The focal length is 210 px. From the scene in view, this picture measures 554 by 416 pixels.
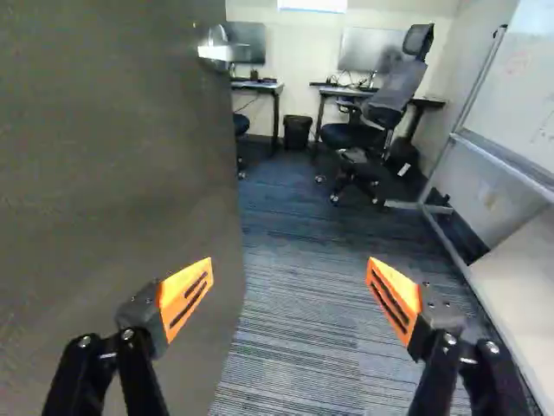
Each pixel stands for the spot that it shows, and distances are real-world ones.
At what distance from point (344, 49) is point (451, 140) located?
155.8 cm

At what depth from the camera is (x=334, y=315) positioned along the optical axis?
1.01 meters

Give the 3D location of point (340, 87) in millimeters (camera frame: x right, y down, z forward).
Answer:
(631, -1446, 2302)

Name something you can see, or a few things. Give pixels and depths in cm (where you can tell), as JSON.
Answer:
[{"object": "door", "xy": [112, 173], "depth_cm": 22.1}, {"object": "lever handle", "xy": [217, 53], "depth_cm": 36.7}, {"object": "whiteboard", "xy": [519, 112]}, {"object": "office chair", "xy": [347, 138], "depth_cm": 156.8}, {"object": "bin", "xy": [297, 131], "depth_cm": 260.0}]

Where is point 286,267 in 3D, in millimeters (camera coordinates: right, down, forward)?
(14, 302, 1231)

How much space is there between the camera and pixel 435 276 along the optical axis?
1230 mm

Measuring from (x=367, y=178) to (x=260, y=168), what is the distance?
116.9 cm

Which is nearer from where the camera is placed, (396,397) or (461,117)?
(396,397)

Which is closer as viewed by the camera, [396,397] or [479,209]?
[396,397]

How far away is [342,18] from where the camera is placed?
6.740 feet

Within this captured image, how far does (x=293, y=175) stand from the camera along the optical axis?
2.21 meters

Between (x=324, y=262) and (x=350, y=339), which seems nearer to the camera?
(x=350, y=339)

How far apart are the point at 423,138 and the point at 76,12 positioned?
285.0 centimetres

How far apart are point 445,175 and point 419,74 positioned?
92.4cm

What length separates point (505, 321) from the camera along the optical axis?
3.115ft

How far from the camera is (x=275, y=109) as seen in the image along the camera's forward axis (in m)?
2.57

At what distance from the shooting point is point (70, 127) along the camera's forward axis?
172 millimetres

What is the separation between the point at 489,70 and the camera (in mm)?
1099
